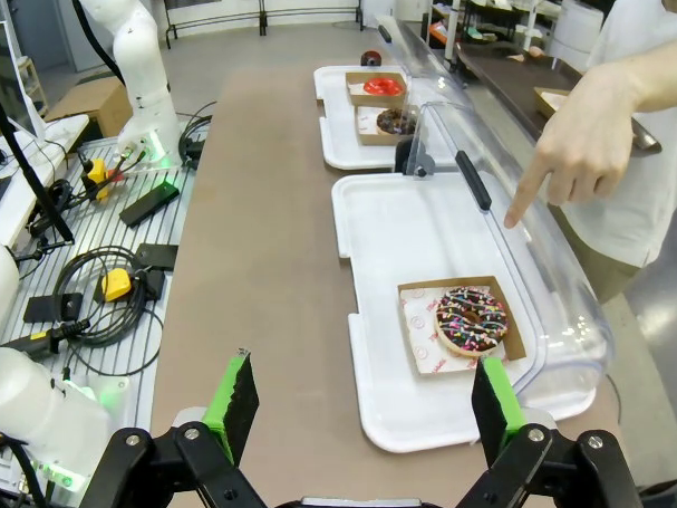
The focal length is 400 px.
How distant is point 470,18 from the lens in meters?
2.825

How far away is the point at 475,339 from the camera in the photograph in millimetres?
469

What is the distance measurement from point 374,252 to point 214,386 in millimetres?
301

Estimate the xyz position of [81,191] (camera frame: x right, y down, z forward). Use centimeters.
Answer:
(-68.4, -16.9, 92.5)

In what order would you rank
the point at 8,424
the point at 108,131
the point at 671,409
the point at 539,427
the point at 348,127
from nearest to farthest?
the point at 539,427 → the point at 8,424 → the point at 348,127 → the point at 671,409 → the point at 108,131

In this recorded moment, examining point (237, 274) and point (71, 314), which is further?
point (71, 314)

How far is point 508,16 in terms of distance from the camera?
2800mm

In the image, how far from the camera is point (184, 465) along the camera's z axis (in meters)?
0.088

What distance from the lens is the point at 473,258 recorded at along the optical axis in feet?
1.977

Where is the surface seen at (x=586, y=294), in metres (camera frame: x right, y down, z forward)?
(0.245, 0.039, 0.349)

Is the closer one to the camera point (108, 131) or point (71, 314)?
point (71, 314)

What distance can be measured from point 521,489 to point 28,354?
82.9 cm

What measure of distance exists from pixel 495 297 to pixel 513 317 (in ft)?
0.145

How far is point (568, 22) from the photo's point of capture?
260.5 cm

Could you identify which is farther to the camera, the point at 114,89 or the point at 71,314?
the point at 114,89

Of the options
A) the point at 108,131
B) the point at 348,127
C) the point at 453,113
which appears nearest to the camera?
the point at 453,113

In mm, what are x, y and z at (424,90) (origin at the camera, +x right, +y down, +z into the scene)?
(138, -263, 611)

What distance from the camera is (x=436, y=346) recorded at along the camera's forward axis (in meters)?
0.502

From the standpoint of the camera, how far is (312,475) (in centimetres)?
40.7

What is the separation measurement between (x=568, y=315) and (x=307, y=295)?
13.69 inches

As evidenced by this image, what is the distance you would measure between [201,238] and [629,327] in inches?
71.61

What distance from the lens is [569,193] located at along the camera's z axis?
300 millimetres

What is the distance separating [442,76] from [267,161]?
1.205 ft
